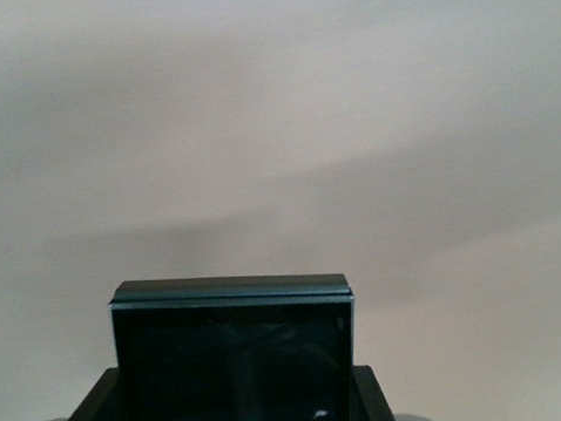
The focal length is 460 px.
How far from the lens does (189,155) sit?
8.30 inches

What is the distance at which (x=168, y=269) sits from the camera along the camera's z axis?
0.767 feet

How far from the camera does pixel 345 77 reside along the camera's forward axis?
0.206m

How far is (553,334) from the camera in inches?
11.48

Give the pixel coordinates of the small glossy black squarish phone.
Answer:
(231, 392)

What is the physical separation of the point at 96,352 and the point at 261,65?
0.177 meters

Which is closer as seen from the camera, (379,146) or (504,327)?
(379,146)

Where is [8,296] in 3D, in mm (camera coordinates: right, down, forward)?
(-139, 44, 226)

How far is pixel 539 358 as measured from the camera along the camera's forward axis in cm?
29.9

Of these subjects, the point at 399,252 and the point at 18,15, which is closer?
the point at 18,15

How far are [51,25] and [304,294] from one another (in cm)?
14.9

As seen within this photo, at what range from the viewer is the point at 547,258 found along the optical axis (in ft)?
0.872

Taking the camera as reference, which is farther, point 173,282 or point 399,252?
point 399,252

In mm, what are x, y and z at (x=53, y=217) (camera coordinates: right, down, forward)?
(-109, 3, 214)

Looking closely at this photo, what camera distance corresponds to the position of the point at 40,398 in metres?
0.254

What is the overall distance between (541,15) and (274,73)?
4.88 inches

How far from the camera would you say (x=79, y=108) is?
0.195 meters
